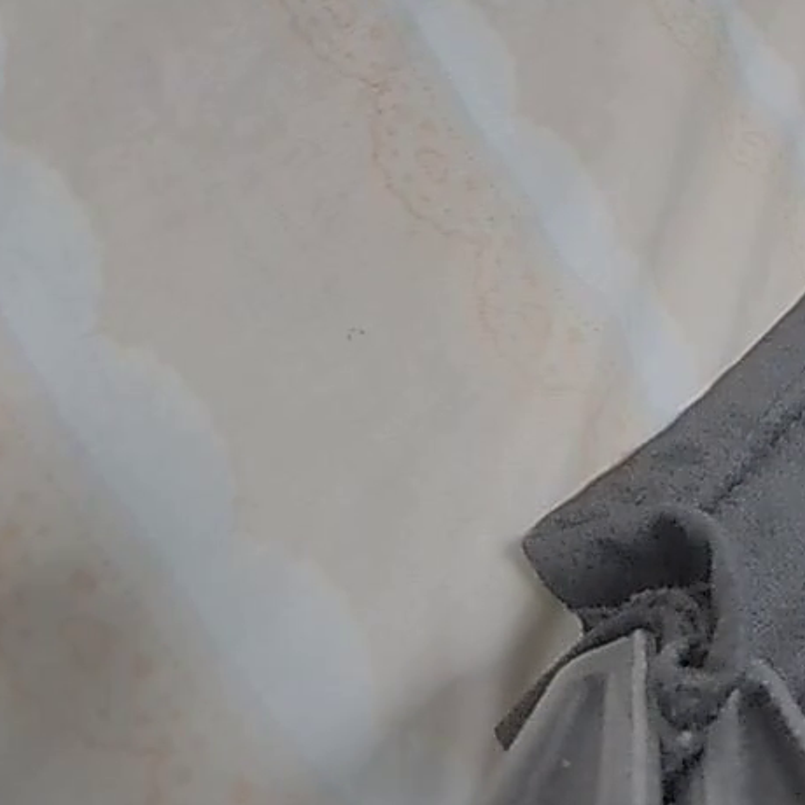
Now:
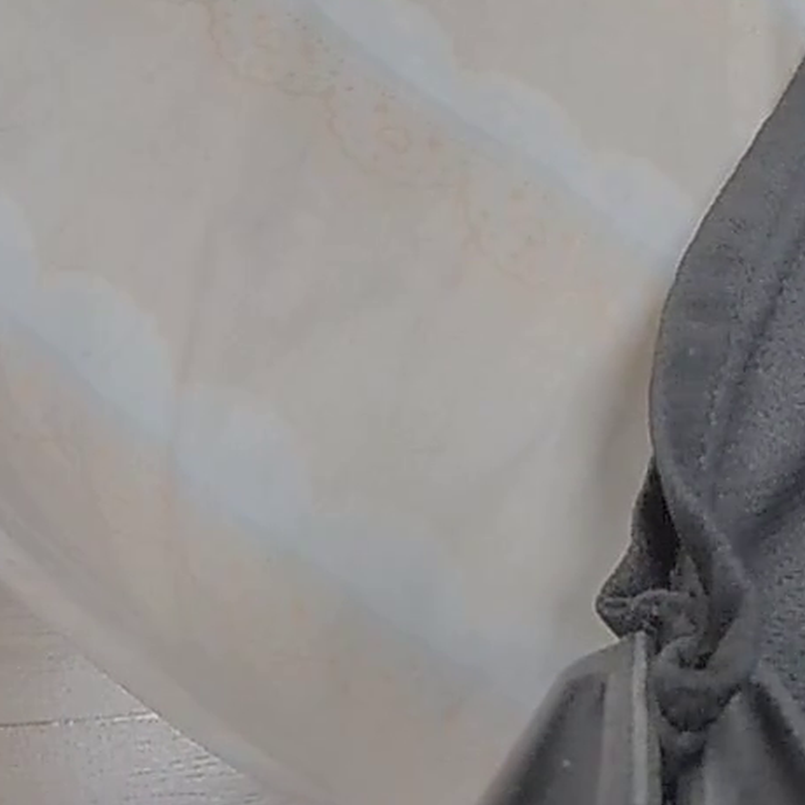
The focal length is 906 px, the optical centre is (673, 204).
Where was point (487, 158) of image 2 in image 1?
[69, 494]
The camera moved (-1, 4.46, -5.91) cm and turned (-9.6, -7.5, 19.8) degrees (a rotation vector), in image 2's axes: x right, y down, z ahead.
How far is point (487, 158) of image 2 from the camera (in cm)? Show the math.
Same point in image 1: (69, 494)
Lens distortion: too large to triangulate
Estimated depth ≈ 16.0 cm
